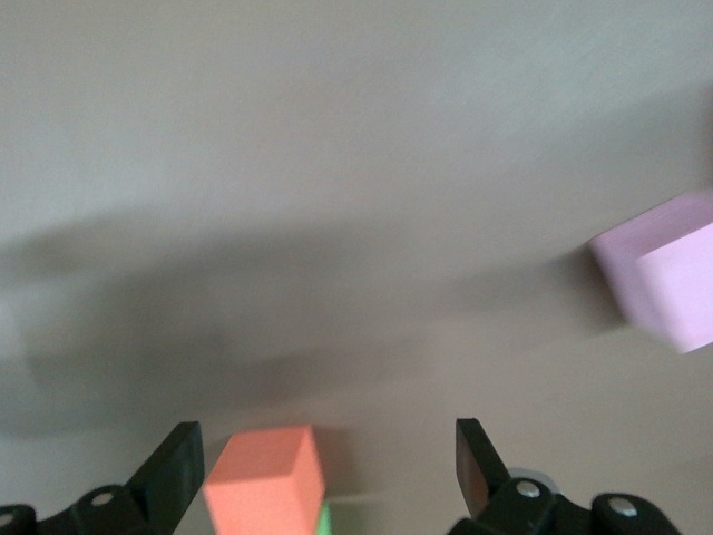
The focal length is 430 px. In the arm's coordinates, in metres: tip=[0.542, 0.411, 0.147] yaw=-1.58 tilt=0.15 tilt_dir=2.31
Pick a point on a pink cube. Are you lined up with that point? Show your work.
Pink cube: pixel (664, 268)
Where the gripper would land: (365, 307)
Gap right in the picture ~ 0.163 m
Gap up in the picture ~ 0.044 m
Picture right, in the arm's axes = (cos(yaw), sin(yaw)) = (cos(-1.58), sin(-1.58)) = (-0.009, -1.000)
Picture up, in the arm's axes = (-sin(yaw), cos(yaw)) = (1.000, -0.009)
Move = gap right * picture right + gap up * picture up = 0.163 * (-0.009, -1.000) + 0.044 * (1.000, -0.009) = (0.043, -0.163) m
Target = tip + move = (0.542, 0.411) + (0.043, -0.163) = (0.585, 0.248) m
Distance to move = sqrt(0.043**2 + (-0.163)**2) = 0.169 m
Lined up (within 0.02 m)? 0.169 >= 0.02, so no
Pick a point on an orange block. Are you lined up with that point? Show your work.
Orange block: pixel (265, 479)
Where the gripper would land: (365, 307)
Gap right in the picture ~ -0.058 m
Gap up in the picture ~ -0.097 m
Picture right, in the arm's axes = (cos(yaw), sin(yaw)) = (cos(-1.58), sin(-1.58)) = (-0.009, -1.000)
Picture up, in the arm's axes = (-sin(yaw), cos(yaw)) = (1.000, -0.009)
Move = gap right * picture right + gap up * picture up = -0.058 * (-0.009, -1.000) + (-0.097) * (1.000, -0.009) = (-0.096, 0.059) m
Target = tip + move = (0.542, 0.411) + (-0.096, 0.059) = (0.446, 0.470) m
Distance to move = sqrt((-0.096)**2 + 0.059**2) = 0.113 m
Lined up (within 0.02 m)? 0.113 >= 0.02, so no
